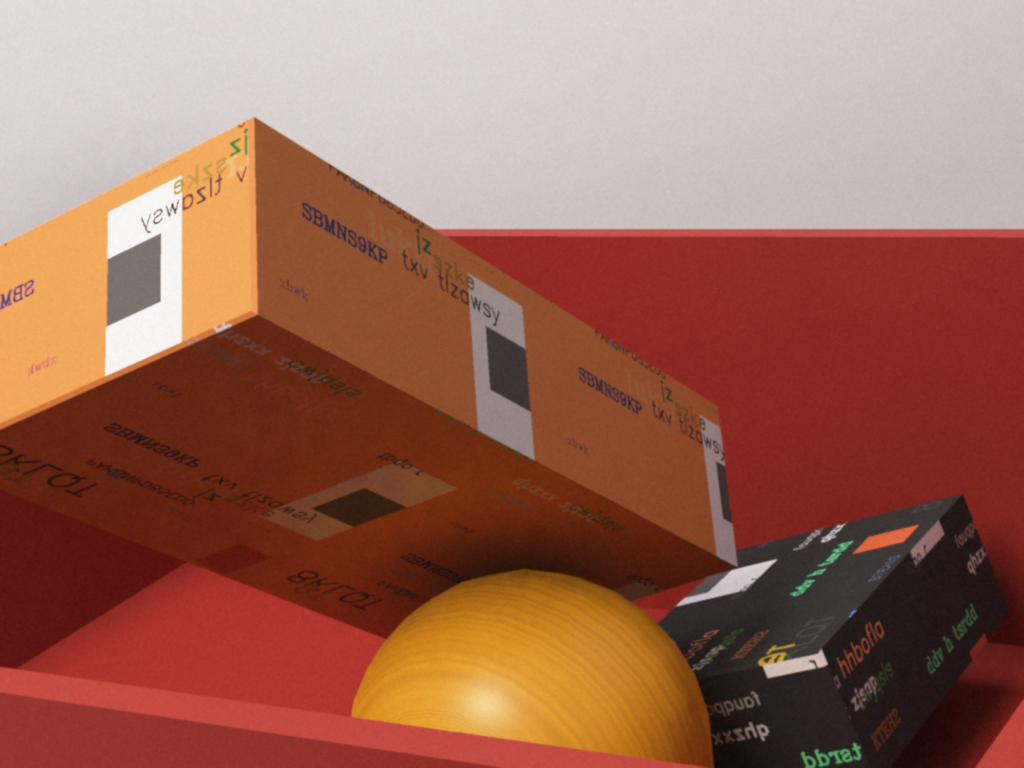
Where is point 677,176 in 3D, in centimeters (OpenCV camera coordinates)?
(9.0, -11.3, 118.2)

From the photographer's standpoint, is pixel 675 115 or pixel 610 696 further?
pixel 675 115

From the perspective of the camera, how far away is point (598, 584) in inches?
20.09

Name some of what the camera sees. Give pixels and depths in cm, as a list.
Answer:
- box (839, 637): 49.6 cm

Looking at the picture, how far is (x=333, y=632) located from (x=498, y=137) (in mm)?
552

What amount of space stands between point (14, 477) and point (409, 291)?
0.089 m

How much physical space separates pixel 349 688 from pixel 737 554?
122 mm

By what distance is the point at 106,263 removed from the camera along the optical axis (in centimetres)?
41.3

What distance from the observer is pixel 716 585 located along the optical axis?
57.9cm

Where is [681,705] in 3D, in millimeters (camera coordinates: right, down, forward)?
(36, 69, 467)

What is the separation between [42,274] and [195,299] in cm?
4.6

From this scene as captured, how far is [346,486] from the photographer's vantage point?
451mm

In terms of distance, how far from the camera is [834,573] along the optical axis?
543 mm

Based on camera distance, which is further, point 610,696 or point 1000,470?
point 1000,470

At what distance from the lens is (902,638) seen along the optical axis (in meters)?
0.520

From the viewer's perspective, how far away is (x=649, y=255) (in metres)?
0.618

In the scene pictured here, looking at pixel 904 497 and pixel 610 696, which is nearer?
pixel 610 696

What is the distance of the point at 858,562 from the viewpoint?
0.544 metres
